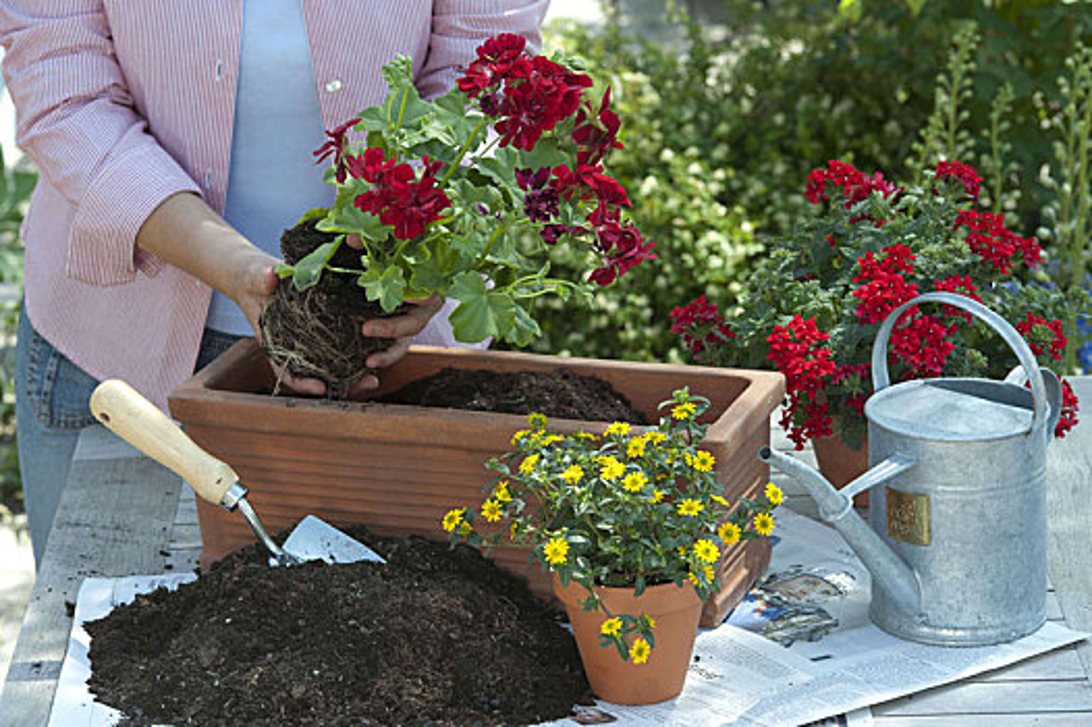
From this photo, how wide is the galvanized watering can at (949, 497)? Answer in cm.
Roughly 27.1 cm.
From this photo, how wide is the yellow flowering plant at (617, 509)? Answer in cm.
Roughly 24.3 cm.
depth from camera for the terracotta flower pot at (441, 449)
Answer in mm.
Roughly 1717 mm.
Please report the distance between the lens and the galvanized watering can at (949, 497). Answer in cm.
Roughly 163.7 cm.
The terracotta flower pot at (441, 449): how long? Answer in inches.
Roughly 19.1 in.
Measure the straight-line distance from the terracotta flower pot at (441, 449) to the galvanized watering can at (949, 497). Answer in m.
Roughly 0.409 m.
